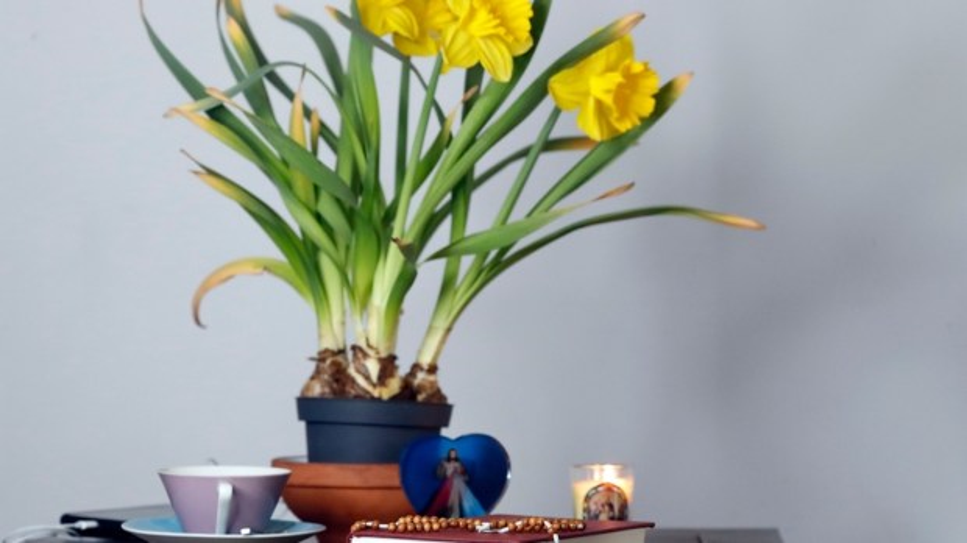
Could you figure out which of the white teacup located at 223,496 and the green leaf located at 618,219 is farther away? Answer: My answer is the green leaf.
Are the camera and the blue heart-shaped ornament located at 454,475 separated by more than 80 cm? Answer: Yep
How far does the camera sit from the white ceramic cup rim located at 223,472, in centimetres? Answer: Around 150.0 cm.
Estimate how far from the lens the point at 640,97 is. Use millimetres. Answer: Close to 1655 mm.
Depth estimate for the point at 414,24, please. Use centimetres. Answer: Its depth is about 166.1 cm.
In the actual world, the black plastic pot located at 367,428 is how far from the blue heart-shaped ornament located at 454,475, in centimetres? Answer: They're about 12.7 cm apart.
